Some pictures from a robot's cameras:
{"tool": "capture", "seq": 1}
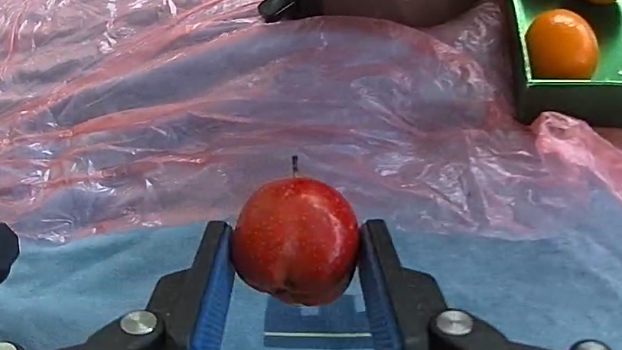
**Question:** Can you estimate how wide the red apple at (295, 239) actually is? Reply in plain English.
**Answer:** My estimate is 3.3 cm.

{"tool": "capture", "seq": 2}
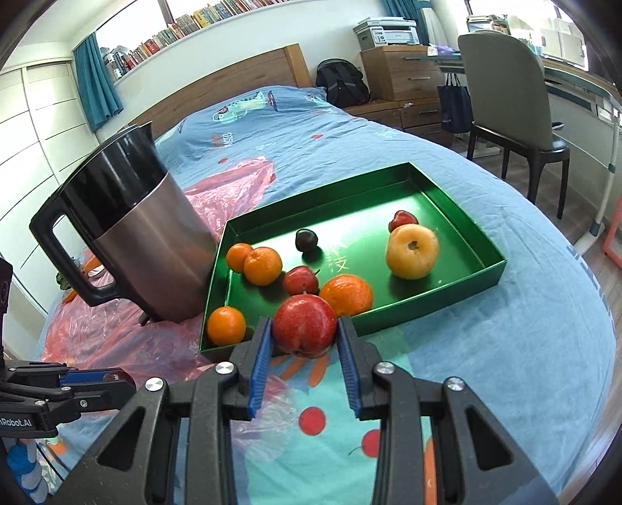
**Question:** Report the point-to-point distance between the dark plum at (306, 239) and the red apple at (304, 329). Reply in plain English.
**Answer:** 18.3 cm

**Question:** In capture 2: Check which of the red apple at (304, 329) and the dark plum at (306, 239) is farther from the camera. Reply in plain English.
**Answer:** Farther: the dark plum

